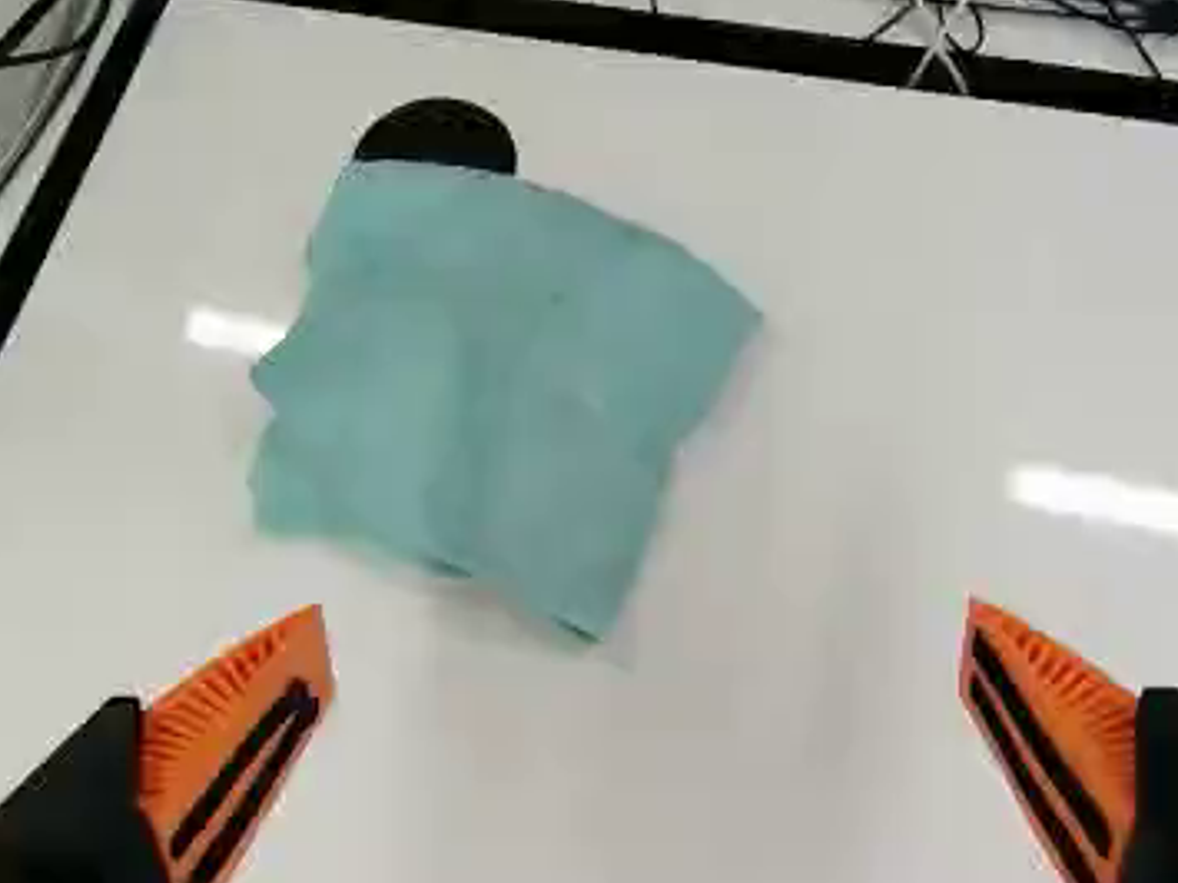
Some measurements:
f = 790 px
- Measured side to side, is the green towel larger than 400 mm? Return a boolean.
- False
